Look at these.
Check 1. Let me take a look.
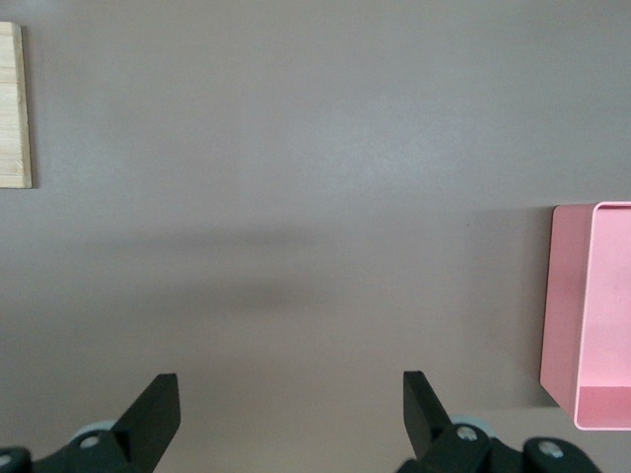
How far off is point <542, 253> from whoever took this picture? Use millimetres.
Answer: 600 millimeters
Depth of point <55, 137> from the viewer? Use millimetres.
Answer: 583 millimeters
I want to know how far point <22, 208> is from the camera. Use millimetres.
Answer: 596 millimeters
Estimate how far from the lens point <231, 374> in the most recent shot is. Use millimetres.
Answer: 628 millimeters
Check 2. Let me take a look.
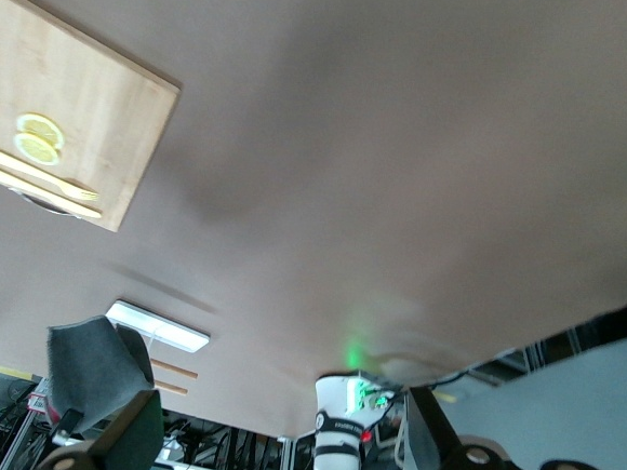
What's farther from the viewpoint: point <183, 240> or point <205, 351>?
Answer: Point <205, 351>
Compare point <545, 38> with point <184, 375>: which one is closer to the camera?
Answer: Point <545, 38>
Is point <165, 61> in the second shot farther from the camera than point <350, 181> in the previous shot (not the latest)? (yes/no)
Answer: No
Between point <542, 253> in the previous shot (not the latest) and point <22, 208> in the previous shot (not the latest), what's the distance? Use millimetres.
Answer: 826 millimeters
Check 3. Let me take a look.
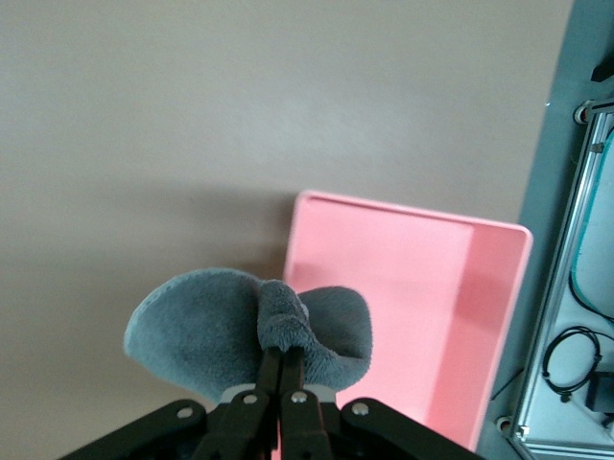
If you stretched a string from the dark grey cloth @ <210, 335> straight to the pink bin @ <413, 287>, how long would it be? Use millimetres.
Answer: 356 millimeters
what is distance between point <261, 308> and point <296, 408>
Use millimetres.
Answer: 71 millimeters
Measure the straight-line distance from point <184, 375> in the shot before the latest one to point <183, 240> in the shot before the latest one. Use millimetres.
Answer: 640 millimeters
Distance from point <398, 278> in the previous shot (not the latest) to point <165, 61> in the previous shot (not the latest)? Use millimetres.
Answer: 519 millimeters
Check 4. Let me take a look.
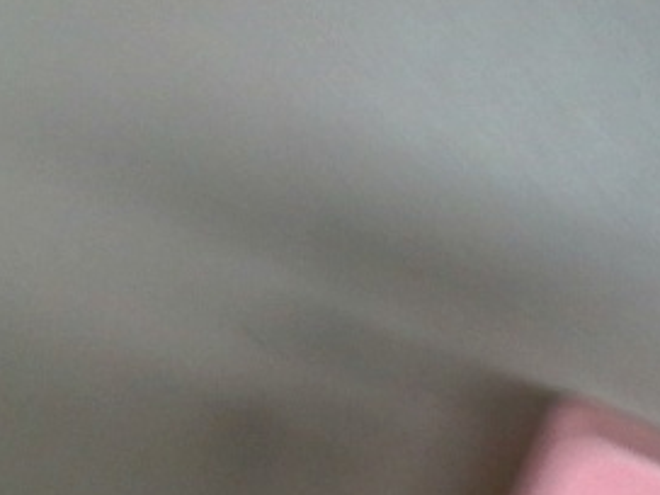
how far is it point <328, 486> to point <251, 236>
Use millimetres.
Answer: 112 millimeters
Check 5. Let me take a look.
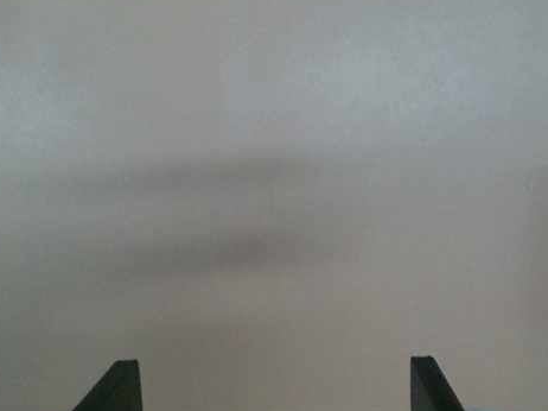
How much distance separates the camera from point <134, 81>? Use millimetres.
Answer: 544 millimeters
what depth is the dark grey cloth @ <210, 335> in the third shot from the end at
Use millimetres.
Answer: 174 millimeters
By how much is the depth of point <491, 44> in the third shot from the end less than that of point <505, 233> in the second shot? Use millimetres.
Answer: 221 millimeters
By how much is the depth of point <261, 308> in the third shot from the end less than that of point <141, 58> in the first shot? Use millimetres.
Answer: 391 millimeters
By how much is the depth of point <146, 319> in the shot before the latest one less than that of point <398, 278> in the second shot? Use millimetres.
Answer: 362 millimeters
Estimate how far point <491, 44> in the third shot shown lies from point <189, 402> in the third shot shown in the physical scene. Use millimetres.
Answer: 494 millimeters
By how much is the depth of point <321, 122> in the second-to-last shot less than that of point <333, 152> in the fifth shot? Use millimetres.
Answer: 142 millimeters
